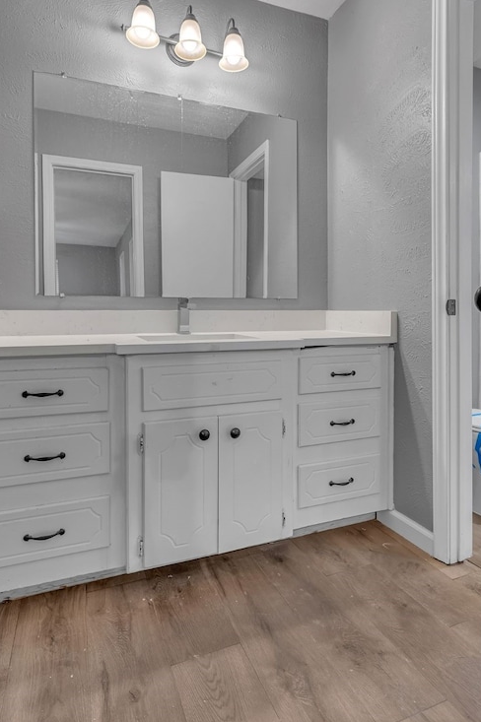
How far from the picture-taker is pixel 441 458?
175 centimetres

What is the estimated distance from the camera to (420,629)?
1395mm

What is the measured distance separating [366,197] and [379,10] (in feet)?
2.65

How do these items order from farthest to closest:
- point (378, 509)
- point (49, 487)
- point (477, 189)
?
point (477, 189) → point (378, 509) → point (49, 487)

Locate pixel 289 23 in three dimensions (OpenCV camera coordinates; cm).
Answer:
(25, -174, 219)

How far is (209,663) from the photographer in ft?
4.12

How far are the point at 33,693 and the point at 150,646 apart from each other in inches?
11.9

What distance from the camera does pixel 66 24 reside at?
1790 mm

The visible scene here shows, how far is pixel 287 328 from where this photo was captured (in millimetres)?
2309

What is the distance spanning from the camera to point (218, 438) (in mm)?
1614

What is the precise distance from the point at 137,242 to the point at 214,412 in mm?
887

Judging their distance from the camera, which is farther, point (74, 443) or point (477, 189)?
point (477, 189)

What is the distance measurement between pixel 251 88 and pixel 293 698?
2.38 meters

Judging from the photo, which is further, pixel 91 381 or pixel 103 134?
pixel 103 134

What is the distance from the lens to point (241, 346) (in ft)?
5.28

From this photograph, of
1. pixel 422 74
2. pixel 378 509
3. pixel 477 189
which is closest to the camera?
pixel 422 74

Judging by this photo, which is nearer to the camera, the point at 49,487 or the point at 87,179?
the point at 49,487

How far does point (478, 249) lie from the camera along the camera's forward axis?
2.78m

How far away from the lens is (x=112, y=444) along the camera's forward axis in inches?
59.0

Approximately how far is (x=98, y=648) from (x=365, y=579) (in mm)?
889

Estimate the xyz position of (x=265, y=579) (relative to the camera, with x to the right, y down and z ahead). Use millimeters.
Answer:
(83, 750, 1640)

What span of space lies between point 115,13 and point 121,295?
1255 mm

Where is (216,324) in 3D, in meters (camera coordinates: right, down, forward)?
(-0.12, -0.18, 2.16)
